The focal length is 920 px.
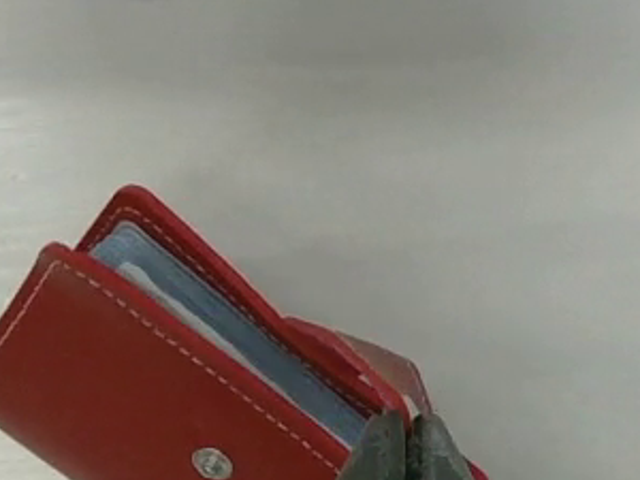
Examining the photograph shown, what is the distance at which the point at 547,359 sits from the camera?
0.835ft

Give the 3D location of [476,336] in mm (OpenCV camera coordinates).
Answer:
(44, 27, 251)

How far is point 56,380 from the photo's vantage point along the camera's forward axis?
0.612 feet

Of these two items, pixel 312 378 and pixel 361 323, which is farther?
pixel 361 323

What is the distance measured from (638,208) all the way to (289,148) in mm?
102

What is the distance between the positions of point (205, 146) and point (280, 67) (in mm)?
28

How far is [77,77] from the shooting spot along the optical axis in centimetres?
23.9

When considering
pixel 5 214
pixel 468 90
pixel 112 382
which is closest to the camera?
pixel 112 382

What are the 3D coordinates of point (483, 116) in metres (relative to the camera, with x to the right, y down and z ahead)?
(0.046, -0.034, 0.255)

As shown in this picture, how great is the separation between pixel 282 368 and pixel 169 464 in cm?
3.0

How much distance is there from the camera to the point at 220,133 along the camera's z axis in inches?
9.58

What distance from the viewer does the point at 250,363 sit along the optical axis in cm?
18.5

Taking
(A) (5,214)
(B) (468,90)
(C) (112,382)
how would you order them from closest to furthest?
(C) (112,382), (A) (5,214), (B) (468,90)

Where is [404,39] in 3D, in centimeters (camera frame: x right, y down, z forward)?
(2.3, -5.3, 25.3)

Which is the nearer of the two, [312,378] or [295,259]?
[312,378]

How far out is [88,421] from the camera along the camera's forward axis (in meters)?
0.189

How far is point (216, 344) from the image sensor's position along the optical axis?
0.184 m

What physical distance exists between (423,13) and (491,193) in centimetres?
5.2

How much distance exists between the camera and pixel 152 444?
18.8 centimetres

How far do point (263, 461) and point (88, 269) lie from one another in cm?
5.0

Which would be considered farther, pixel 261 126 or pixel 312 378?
pixel 261 126

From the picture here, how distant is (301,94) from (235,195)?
0.032 metres

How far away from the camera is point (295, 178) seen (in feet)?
0.806
